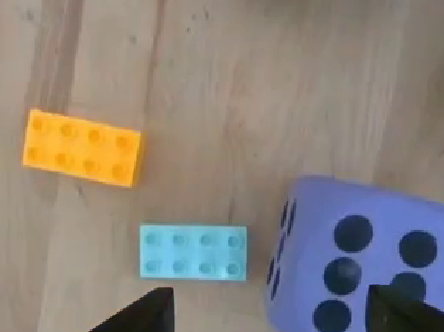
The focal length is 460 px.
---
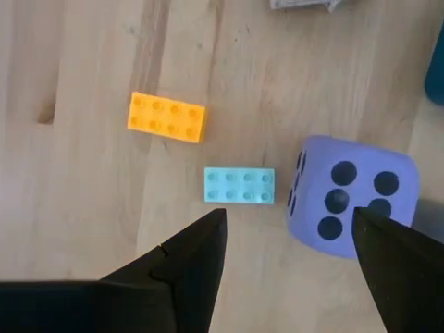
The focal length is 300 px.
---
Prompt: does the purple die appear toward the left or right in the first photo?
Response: right

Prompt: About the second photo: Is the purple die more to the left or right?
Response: right

